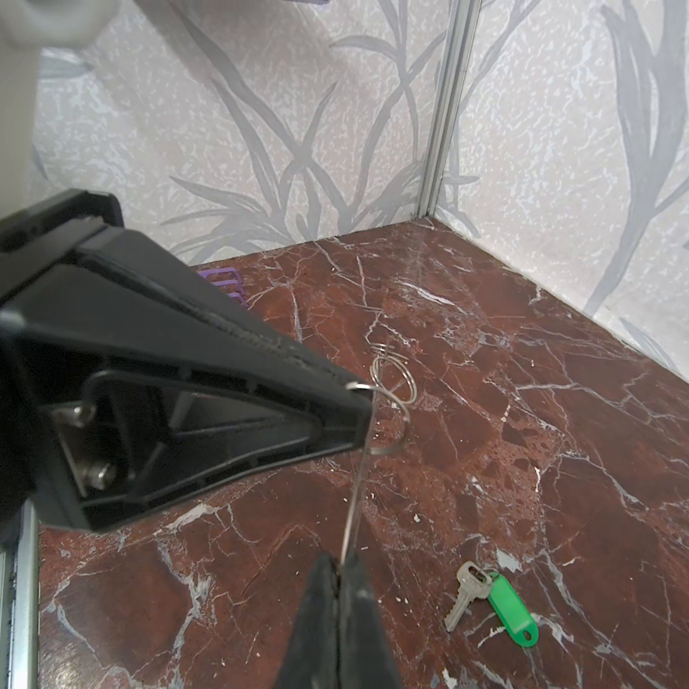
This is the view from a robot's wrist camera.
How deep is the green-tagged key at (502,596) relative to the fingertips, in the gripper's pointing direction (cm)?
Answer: 12.5
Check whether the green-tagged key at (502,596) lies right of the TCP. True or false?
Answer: True
